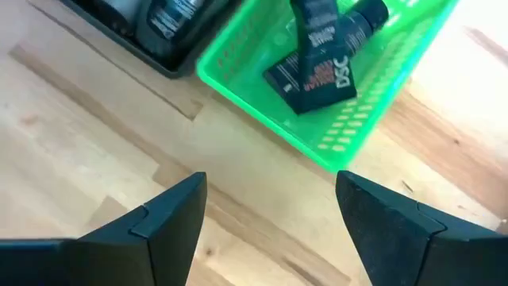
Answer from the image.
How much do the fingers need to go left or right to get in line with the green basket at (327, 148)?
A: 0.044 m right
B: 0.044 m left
A
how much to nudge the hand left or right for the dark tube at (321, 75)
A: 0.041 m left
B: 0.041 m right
B
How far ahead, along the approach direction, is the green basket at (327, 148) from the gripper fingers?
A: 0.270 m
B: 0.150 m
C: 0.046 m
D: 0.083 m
D
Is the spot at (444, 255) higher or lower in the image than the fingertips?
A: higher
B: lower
B
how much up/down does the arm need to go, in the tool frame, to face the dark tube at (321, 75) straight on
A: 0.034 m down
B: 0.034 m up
B
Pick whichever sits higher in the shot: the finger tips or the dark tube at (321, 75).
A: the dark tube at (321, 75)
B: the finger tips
A
